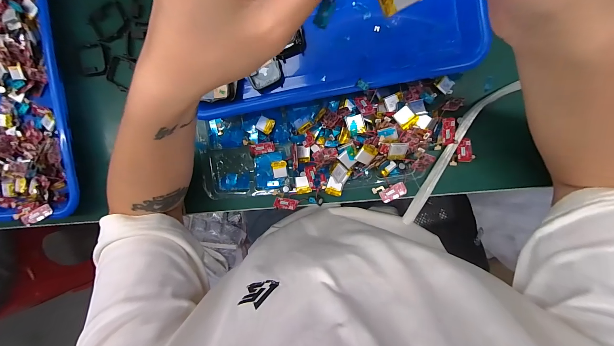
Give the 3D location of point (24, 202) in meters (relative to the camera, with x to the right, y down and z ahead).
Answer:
(-0.366, 0.038, 0.345)

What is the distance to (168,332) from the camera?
0.202 metres

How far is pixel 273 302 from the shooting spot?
224 mm

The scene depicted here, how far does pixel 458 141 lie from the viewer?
0.978ft

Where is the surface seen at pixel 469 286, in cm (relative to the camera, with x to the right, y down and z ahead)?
(14.5, 10.1, 23.8)

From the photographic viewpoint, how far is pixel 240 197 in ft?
1.073

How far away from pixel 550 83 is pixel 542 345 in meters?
0.177

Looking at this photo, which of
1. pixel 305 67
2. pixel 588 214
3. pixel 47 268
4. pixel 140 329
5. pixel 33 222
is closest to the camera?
pixel 140 329

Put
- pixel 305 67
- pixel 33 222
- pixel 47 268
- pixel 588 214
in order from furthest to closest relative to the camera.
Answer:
pixel 47 268 → pixel 33 222 → pixel 305 67 → pixel 588 214

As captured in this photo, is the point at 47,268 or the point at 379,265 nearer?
the point at 379,265

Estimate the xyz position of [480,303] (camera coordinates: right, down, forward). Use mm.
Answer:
(145, 109, 222)

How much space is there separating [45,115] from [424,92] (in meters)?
0.461

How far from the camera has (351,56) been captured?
0.298 meters

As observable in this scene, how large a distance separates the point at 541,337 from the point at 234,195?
303 millimetres

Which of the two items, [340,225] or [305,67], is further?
[340,225]

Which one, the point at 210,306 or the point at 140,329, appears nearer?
the point at 140,329

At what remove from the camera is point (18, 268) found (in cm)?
92.3

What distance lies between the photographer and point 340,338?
19.7cm

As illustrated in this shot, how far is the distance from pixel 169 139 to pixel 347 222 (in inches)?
10.58

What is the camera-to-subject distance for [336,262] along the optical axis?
282 millimetres

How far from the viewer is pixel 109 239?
24.9 cm

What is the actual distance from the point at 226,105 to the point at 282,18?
19.4 centimetres

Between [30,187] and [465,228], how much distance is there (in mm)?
615
